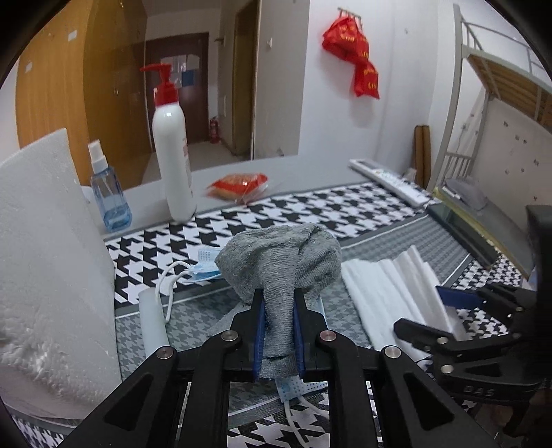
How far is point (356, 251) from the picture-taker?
0.748 feet

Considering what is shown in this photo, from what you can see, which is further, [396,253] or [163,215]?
[163,215]

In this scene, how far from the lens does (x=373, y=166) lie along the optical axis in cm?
40.6

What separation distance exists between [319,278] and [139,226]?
9.76 inches

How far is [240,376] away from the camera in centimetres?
6.2

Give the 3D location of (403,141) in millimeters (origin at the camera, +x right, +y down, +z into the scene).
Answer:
(1196, -933, 1614)

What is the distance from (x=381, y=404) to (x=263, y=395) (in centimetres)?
9.1

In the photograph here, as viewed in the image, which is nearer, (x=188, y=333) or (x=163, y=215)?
(x=188, y=333)

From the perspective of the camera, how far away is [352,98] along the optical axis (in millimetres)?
1157

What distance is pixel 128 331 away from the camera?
13.6 centimetres

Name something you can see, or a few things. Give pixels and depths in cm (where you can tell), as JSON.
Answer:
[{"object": "white pump bottle", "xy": [171, 152], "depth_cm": 19.5}, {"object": "white foam block", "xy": [45, 258]}, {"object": "red snack packet", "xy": [237, 184], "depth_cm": 29.0}, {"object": "blue spray bottle", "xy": [109, 193], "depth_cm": 20.8}, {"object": "blue face mask", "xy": [203, 269], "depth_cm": 18.3}, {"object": "grey knitted cloth", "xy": [279, 255], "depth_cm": 11.7}]

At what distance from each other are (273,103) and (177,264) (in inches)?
62.75

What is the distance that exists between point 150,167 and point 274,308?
9.874 feet

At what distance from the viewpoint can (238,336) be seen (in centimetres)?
7.4

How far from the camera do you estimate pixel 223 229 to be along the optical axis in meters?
0.25

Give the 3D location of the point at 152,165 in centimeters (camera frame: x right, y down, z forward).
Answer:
(-170.8, -100.6, 241.5)

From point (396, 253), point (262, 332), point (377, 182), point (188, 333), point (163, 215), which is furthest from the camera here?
point (377, 182)

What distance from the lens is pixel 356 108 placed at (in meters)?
1.22
